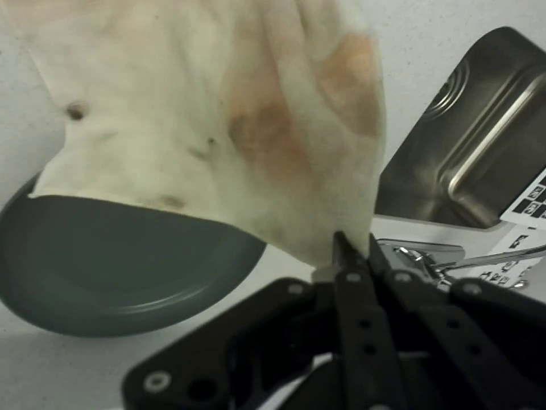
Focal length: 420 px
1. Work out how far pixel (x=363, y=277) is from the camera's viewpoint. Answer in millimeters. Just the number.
127
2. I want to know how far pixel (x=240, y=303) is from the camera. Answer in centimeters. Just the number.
11.4
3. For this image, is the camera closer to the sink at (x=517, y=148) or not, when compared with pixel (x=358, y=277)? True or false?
false
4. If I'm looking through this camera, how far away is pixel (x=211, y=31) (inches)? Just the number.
9.9
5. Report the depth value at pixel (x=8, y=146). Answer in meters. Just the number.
0.307
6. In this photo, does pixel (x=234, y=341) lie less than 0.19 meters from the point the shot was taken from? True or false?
true
